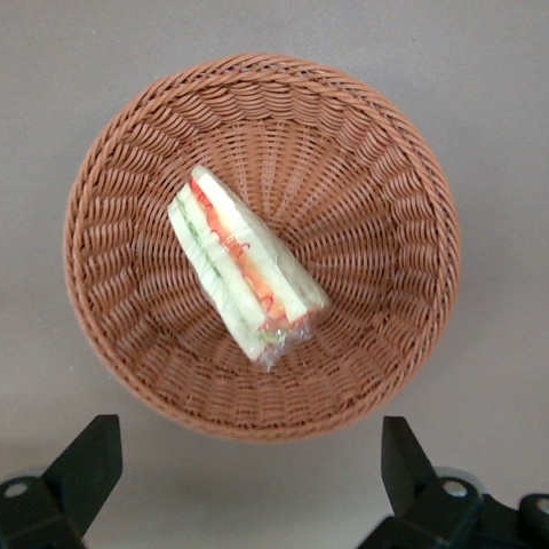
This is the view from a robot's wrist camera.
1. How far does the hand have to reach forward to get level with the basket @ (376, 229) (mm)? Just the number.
208
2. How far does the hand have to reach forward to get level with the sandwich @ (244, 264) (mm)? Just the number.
123
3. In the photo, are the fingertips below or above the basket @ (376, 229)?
below
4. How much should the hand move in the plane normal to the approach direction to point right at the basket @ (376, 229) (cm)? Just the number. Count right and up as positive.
+8.5, +6.0
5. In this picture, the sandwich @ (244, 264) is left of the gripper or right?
left
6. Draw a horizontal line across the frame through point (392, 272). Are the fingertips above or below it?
below
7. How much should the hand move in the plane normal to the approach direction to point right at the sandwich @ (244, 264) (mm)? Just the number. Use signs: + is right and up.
-14, +43
